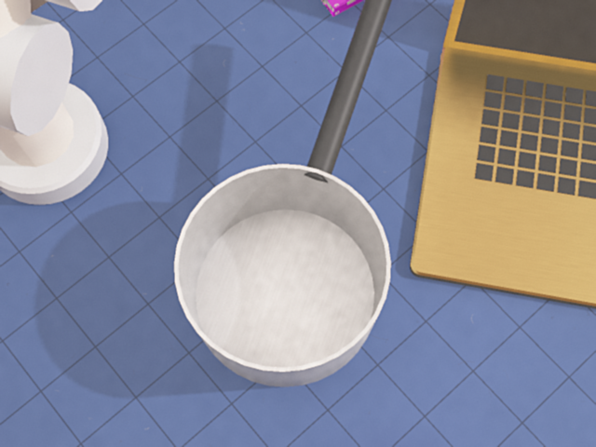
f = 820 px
What's the depth to the pot at x=290, y=252, in centimeters? No need to be exact. Don't use digits.
Answer:
Seventy-four centimetres.
What's the depth to the surface at x=49, y=191, in centimeters? No need to be exact. Don't use digits.
Answer:
Seventy-four centimetres.
What's the depth to the surface at x=237, y=333, in centimeters? No need to be exact. Don't use digits.
Answer:
Seventy-two centimetres.
What's the depth to the surface at x=502, y=66, in centimeters? No need to be exact. Don't use digits.
Answer:
Eighty centimetres.
What's the depth to the surface at x=91, y=434, in centimeters? No need to be exact. Don't use digits.
Answer:
Sixty-nine centimetres.
What's the depth to the surface at x=399, y=173, in centimeters? No need to be exact. Don't use digits.
Answer:
Seventy-seven centimetres.
Give me the range from the camera to the surface at x=423, y=155. I need it in centimeters. No need to be exact. Don't use digits.
Answer:
Seventy-eight centimetres.
camera to the surface at x=127, y=260 distance pls
I need it in centimeters. No need to be exact. Don't use digits.
Answer:
Seventy-five centimetres.
